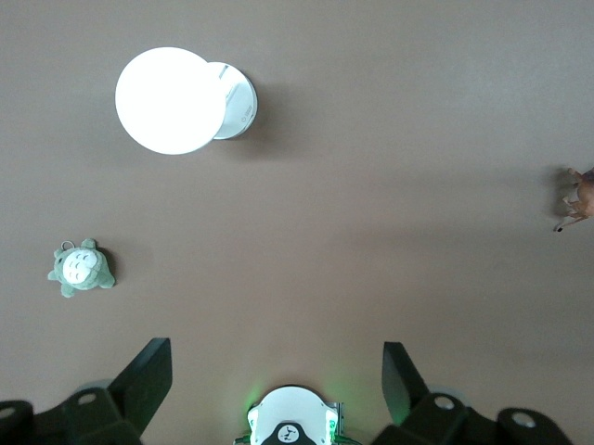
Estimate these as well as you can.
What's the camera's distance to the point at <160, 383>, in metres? About 0.141 metres.
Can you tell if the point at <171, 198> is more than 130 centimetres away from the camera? No.
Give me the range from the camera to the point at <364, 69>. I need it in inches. It's 22.9 inches away.
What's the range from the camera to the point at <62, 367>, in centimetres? I'd estimate 75.5 centimetres.
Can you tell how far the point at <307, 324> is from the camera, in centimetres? Its depth is about 70.6 centimetres.
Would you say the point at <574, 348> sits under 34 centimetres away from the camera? No.
